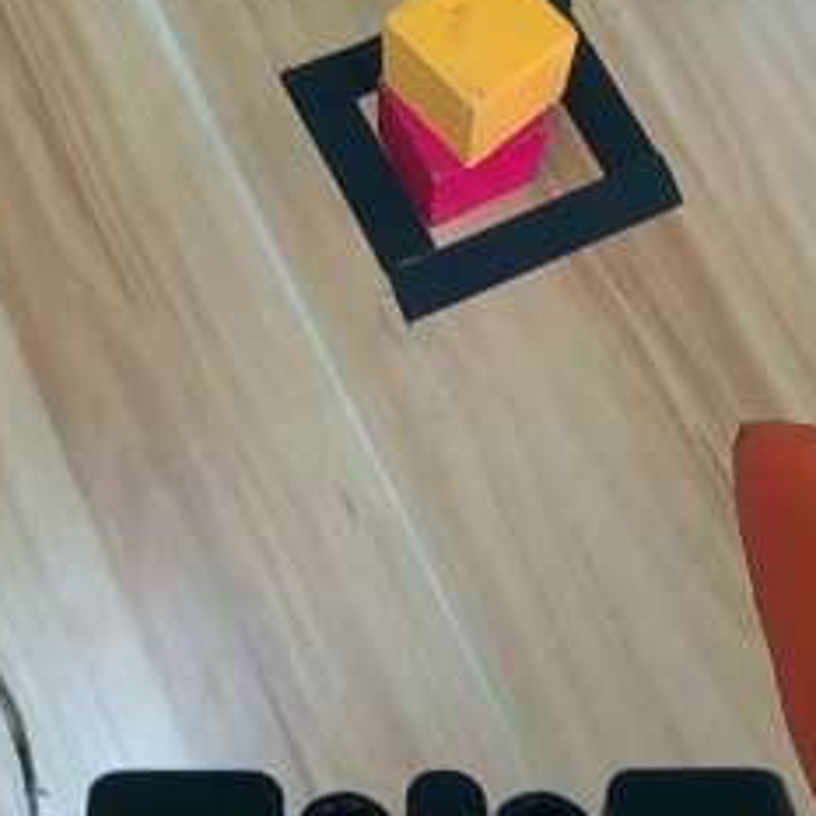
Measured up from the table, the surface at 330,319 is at zero centimetres.
